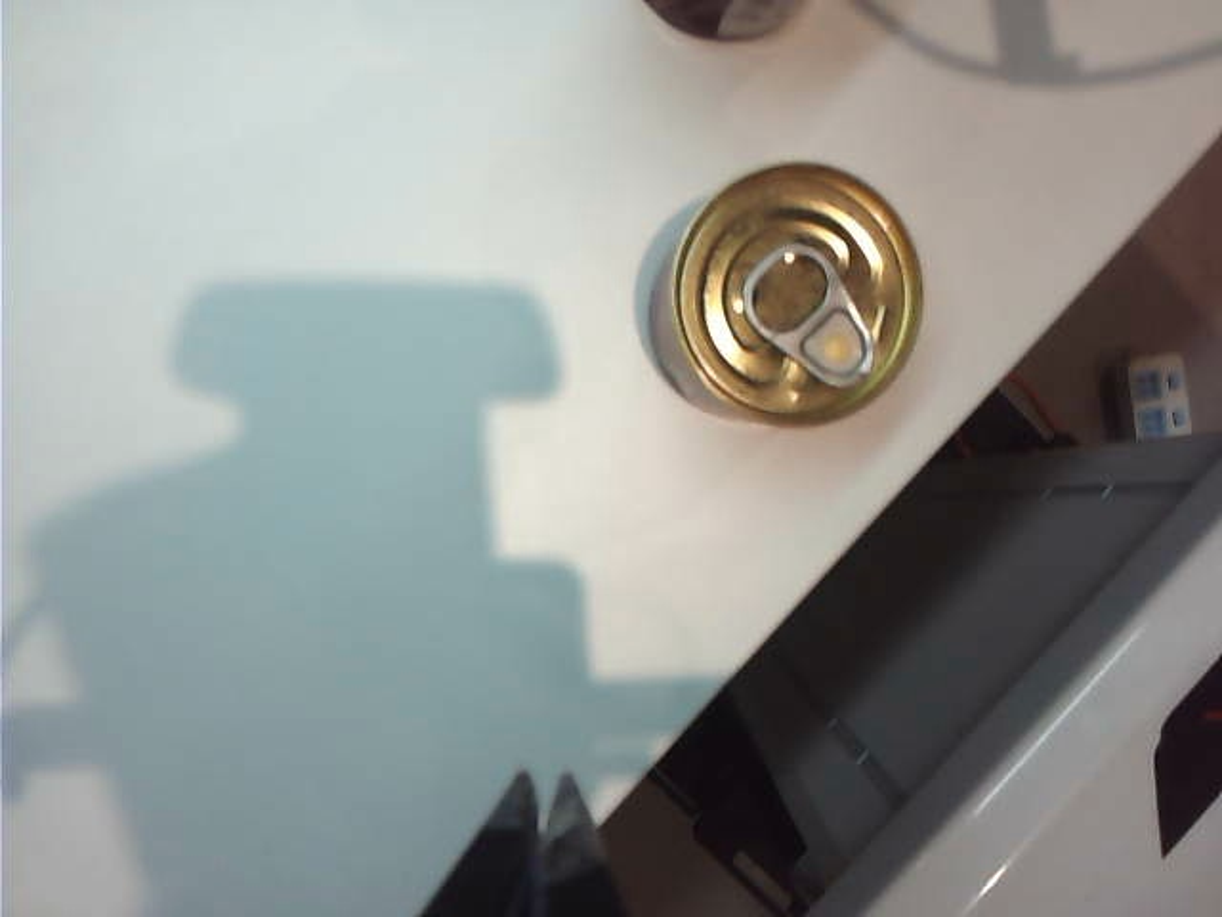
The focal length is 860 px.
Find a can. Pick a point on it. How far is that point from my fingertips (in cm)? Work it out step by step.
Where the fingertips would meet: pixel (542, 808), depth ≈ 9.5 cm
Can: pixel (787, 295), depth ≈ 18.4 cm
Ahead = object depth − fingertip depth = 18.4 − 9.5 = 8.9 cm
Right of the fingertips ≈ 4.3 cm
Down from the fingertips ≈ -7.3 cm
Straight-line distance = √(ahead² + right² + down²) = √(8.9² + 4.3² + (-7.3)²) = 12.3 cm
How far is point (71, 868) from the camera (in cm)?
20.3
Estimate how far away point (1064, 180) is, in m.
0.226
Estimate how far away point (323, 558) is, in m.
0.207
